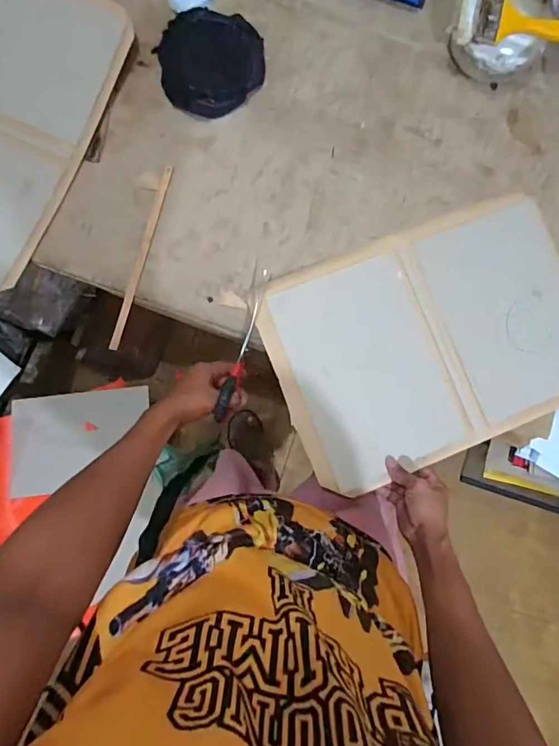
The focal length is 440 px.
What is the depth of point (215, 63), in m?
0.695
